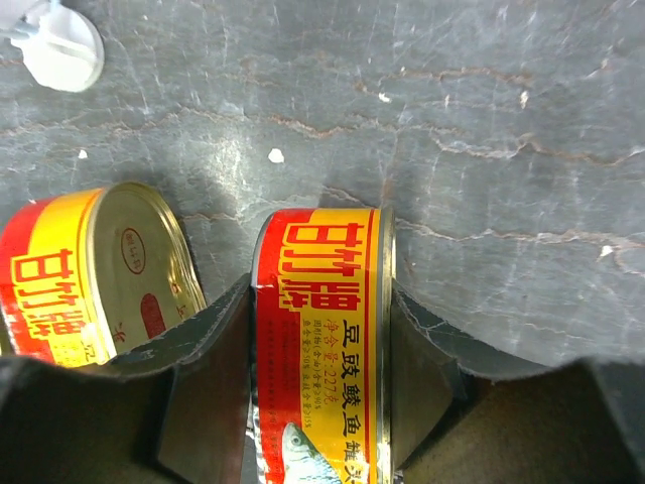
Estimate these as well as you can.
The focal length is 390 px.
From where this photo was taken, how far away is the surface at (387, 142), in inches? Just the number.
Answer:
7.0
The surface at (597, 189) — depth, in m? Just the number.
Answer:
0.173
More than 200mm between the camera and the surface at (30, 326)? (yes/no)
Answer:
no
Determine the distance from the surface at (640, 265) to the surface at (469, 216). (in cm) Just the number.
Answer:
8.1
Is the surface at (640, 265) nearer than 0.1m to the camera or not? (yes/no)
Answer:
no
